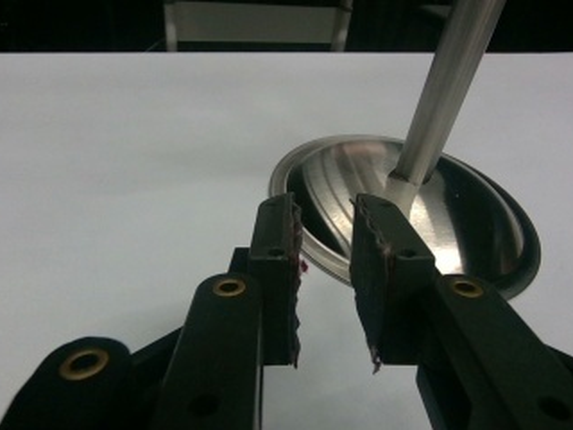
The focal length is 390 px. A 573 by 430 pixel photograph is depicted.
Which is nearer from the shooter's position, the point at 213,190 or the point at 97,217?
the point at 97,217

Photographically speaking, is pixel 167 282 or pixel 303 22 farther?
pixel 303 22

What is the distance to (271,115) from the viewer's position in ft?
0.940

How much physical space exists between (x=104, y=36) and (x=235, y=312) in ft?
5.532

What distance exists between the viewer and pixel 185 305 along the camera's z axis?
15.2 centimetres

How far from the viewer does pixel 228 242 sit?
180 millimetres

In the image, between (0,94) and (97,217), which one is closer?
(97,217)

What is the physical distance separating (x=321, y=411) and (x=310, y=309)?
0.132 ft

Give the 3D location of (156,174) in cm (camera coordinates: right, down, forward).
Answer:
(-7.2, -2.2, 21.4)

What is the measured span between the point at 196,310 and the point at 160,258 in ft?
0.358

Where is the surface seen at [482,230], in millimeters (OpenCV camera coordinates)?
(102, 8, 202)

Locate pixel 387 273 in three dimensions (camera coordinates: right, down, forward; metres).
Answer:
(0.020, 0.011, 0.075)

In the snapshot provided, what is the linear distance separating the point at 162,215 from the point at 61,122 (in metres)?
0.114

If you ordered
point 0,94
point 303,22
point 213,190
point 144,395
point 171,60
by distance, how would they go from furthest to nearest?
point 303,22 > point 171,60 > point 0,94 > point 213,190 > point 144,395

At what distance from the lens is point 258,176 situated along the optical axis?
0.736 ft

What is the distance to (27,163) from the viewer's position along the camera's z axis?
0.208 meters

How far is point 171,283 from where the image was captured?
0.158 m

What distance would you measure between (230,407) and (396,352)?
0.146 ft

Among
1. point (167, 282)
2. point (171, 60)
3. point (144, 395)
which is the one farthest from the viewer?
point (171, 60)

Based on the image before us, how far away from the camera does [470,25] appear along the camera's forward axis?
0.154 m

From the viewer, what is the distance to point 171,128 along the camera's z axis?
0.255 metres

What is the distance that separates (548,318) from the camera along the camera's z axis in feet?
0.551
